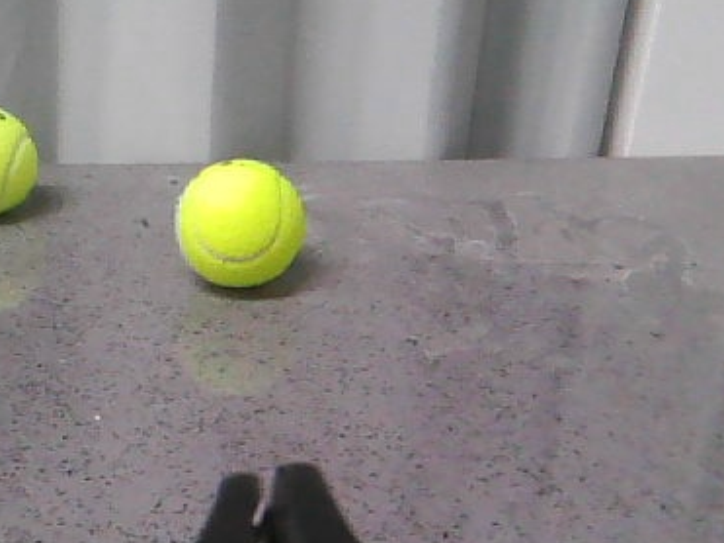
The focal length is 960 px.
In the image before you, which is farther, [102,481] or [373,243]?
[373,243]

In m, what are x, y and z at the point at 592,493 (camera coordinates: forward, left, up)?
(0.370, -0.085, -0.083)

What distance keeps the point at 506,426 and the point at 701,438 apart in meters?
0.079

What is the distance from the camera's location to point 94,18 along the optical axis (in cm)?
65.1

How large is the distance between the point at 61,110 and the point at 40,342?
29.1 centimetres

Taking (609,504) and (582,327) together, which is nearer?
(609,504)

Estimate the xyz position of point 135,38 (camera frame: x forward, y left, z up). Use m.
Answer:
(0.658, 0.157, 0.162)

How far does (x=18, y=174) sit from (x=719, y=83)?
1.691ft

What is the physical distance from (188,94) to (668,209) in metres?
0.336

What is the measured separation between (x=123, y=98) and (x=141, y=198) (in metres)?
0.100

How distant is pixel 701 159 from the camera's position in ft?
2.548

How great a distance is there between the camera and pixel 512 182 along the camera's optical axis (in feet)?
2.282

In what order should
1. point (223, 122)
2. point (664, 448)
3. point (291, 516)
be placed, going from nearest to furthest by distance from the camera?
point (291, 516)
point (664, 448)
point (223, 122)

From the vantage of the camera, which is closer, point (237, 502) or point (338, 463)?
point (237, 502)

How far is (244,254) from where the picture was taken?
1.561ft

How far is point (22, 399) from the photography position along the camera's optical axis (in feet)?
1.283

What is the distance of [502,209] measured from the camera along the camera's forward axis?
0.644 m

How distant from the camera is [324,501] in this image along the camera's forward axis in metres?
0.104

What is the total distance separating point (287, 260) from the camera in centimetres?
49.6

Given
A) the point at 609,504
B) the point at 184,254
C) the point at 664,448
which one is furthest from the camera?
the point at 184,254

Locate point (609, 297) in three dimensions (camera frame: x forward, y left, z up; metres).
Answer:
(0.531, -0.132, -0.014)

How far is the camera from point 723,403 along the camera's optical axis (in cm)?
43.8

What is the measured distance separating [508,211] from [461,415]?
25.7 cm
